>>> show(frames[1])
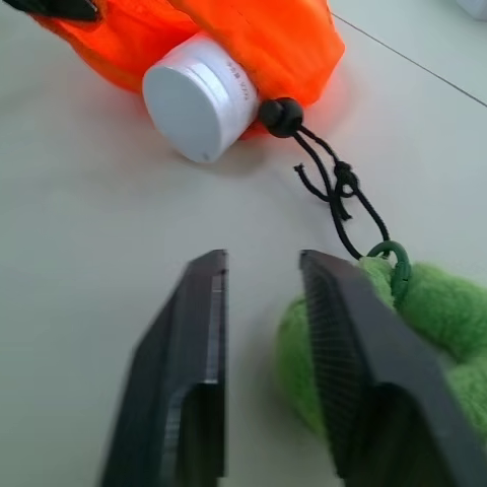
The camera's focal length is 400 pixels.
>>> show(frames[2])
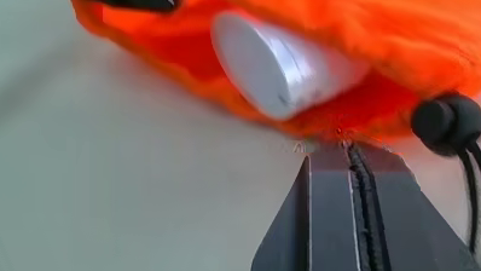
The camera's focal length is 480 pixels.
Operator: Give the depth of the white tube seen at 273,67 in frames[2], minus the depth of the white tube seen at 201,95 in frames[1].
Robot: -2.2 centimetres
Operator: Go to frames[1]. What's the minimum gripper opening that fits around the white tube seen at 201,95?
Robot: 4.3 centimetres
